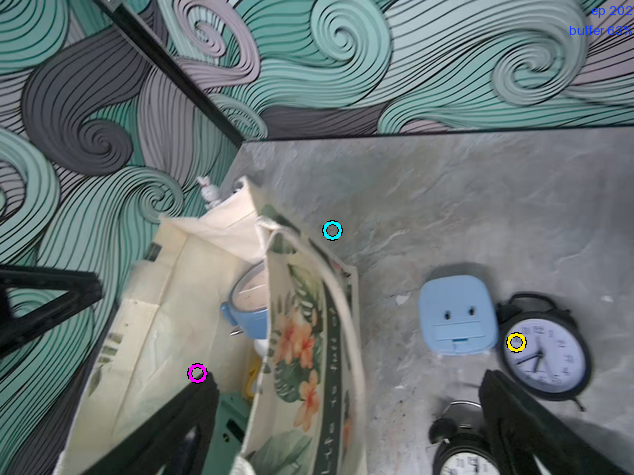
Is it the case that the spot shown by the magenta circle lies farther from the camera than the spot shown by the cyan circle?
No.
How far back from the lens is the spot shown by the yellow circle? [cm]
About 29.9 cm.
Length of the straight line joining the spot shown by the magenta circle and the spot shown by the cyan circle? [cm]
About 29.9 cm.
